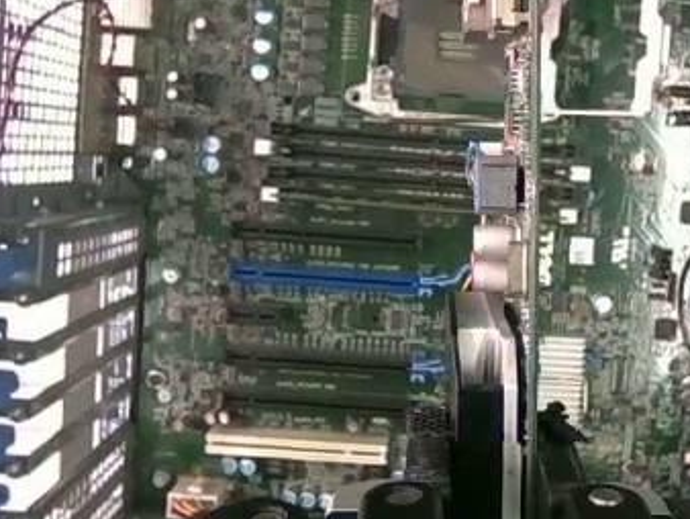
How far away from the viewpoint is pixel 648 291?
1.262 feet

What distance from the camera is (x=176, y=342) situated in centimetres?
41.4

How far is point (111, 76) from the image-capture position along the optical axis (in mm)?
376

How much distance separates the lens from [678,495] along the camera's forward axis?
39.6cm

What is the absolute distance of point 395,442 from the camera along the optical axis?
0.406 metres

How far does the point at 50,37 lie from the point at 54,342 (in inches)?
4.70

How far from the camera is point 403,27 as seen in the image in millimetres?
379

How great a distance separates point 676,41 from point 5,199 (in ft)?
0.988

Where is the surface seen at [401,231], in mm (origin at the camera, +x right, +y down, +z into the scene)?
(28, -14, 391)

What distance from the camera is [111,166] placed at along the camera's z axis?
389mm

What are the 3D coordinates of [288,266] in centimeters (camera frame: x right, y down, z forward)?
(-2.6, 0.3, 40.0)

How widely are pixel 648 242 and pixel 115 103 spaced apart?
0.861 ft

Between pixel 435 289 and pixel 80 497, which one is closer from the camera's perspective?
pixel 80 497

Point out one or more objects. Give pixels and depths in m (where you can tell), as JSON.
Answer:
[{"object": "gpu", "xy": [495, 303]}, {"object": "motherboard", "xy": [311, 182], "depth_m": 0.393}]

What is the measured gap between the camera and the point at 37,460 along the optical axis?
0.319m

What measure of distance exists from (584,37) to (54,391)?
0.278 m

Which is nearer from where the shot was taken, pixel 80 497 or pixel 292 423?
pixel 80 497

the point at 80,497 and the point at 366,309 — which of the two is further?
the point at 366,309
